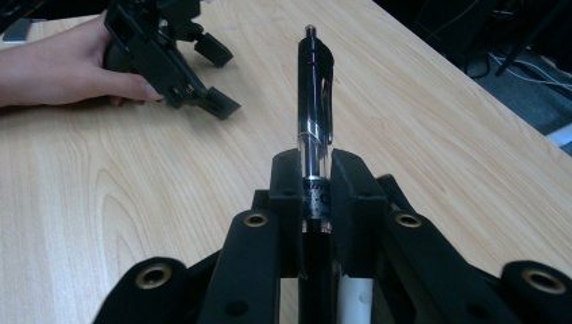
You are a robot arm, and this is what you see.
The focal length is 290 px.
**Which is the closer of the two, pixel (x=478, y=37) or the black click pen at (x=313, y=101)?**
black click pen at (x=313, y=101)

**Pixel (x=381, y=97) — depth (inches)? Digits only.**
14.4

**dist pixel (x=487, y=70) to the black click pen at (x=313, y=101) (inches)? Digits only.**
71.4

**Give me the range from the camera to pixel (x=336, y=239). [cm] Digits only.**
8.9

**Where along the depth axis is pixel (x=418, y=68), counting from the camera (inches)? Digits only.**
16.3

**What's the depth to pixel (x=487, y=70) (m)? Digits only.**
1.538

